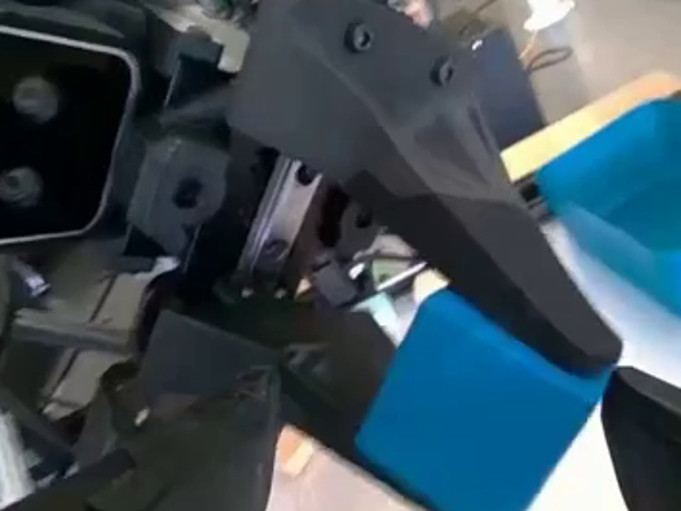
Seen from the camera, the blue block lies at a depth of 4 inches.
